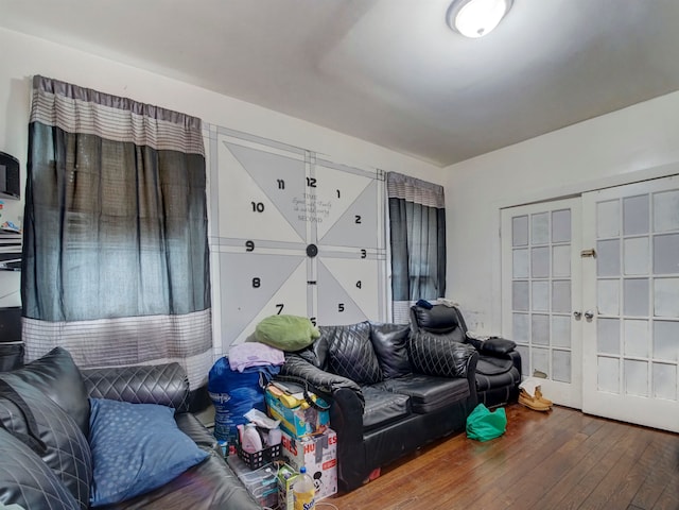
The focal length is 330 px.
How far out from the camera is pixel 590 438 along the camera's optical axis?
8.32 feet

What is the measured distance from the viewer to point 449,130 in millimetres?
3238

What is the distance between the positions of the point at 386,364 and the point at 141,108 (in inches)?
104

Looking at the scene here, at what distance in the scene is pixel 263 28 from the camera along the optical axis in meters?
1.88

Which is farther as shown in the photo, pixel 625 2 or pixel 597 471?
pixel 597 471

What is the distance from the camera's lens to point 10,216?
5.89ft

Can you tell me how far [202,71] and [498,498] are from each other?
325cm

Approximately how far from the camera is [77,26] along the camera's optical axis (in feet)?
6.03

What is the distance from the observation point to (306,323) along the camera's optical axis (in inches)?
98.9

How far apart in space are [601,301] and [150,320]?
3.69 metres

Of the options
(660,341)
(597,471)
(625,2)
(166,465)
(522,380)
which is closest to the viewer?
(166,465)

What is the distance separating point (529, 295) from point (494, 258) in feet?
1.75

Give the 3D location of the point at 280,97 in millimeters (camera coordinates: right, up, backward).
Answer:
(-469, 1256, -2617)

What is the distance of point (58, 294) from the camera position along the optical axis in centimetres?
184

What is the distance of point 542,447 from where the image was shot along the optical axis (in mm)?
2393

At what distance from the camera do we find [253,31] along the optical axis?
1904mm

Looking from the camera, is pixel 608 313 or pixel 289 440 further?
pixel 608 313

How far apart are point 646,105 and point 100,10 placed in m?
3.98

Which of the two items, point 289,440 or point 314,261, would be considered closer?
point 289,440

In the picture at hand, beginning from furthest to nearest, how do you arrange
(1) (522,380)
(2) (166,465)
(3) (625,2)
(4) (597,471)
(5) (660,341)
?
(1) (522,380)
(5) (660,341)
(4) (597,471)
(3) (625,2)
(2) (166,465)

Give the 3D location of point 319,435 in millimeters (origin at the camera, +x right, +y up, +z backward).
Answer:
(-113, -1036, -1892)

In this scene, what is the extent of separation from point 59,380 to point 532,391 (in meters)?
3.67

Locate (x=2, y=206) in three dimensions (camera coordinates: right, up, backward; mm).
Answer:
(-1818, 261, -1771)
